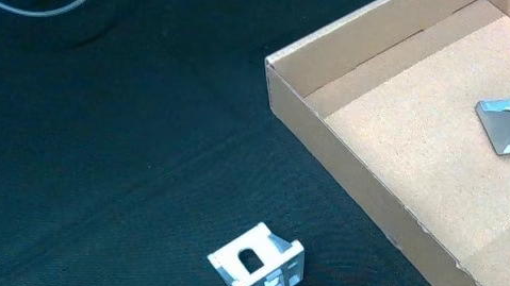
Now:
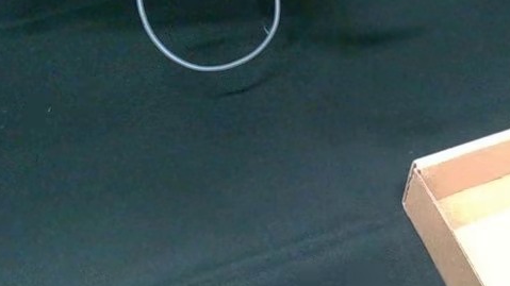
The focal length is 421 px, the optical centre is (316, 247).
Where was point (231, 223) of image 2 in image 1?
[113, 162]
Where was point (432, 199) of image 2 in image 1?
[292, 90]
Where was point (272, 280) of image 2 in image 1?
[165, 201]
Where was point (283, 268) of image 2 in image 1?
[174, 189]
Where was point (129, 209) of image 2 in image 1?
[1, 173]
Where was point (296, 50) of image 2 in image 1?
out of view
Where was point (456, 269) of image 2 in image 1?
[325, 145]
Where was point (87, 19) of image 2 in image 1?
out of view
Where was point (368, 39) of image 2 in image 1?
out of view
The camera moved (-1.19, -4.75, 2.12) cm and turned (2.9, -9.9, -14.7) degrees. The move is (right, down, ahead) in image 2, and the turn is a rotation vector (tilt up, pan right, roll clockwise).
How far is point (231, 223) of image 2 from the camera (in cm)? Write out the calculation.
Match in image 1: (113, 162)
Lens distortion: small
Without the rotation = (113, 162) rotated by (-2.9, 9.9, 14.7) degrees = (220, 152)
Disparity in y = 152 - 223 = -71 px
Pixels from centre = 152 - 247 = -95 px
Depth = (focal length * move down - pixels from centre * move ahead) / disparity = (421 * (-4.75) - (-95) * 2.12) / (-71) = (-1999.75 - (-201.4)) / (-71) = -1798.35 / (-71) = 25.3 cm
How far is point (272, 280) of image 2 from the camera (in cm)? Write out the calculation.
Match in image 1: (165, 201)
Lens distortion: small
Without the rotation = (165, 201) rotated by (-2.9, 9.9, 14.7) degrees = (256, 198)
Disparity in y = 198 - 280 = -82 px
Pixels from centre = 198 - 247 = -49 px
Depth = (focal length * move down - pixels from centre * move ahead) / disparity = (421 * (-4.75) - (-49) * 2.12) / (-82) = (-1999.75 - (-103.88)) / (-82) = -1895.87 / (-82) = 23.1 cm
